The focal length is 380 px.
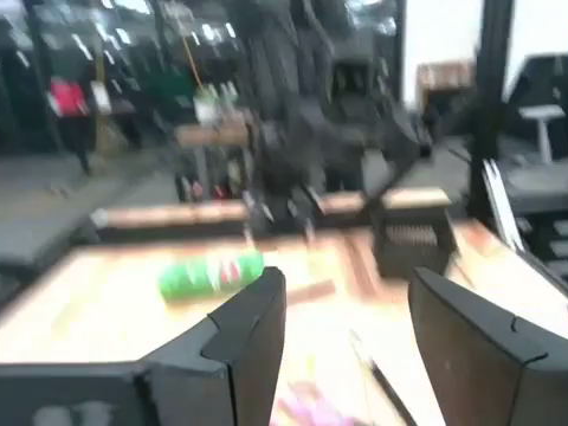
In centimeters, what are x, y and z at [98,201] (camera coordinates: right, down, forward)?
(-153.7, -9.4, 334.3)

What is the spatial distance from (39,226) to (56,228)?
0.181 m

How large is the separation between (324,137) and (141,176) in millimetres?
3777

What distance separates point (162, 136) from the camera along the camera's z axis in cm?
380.8

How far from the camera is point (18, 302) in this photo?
0.555 metres

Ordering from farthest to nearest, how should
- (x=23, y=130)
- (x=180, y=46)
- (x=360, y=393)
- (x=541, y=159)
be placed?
(x=23, y=130) → (x=180, y=46) → (x=541, y=159) → (x=360, y=393)

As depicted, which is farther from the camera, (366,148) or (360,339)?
(360,339)

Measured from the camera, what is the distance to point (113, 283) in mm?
581

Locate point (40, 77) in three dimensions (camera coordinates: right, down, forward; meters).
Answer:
(-2.192, -1.229, 3.666)

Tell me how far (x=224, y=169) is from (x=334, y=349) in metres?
1.954

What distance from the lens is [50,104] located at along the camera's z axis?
11.716ft

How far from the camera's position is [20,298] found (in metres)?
0.563

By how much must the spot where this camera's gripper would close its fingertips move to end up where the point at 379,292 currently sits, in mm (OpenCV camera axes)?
(105, 84, 382)

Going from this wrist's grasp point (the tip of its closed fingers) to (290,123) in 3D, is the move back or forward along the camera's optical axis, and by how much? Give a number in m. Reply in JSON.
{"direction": "forward", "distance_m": 0.243}

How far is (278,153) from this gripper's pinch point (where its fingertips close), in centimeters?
27.5

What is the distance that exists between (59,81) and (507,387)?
4.224m

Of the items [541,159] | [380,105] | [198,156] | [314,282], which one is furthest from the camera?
[541,159]

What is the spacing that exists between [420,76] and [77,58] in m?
3.118

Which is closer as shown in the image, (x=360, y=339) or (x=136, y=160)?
(x=360, y=339)

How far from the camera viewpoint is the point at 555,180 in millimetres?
2100

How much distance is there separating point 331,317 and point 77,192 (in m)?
3.722

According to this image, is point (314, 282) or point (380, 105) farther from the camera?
point (314, 282)

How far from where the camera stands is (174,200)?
10.465 ft

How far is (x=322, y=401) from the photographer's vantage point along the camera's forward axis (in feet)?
1.120

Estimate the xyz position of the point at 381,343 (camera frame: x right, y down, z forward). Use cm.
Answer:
(10.6, 14.1, 40.3)

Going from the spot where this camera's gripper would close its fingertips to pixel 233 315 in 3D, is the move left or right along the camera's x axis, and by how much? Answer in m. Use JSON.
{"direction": "left", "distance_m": 0.030}

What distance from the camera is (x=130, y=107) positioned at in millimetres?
3600
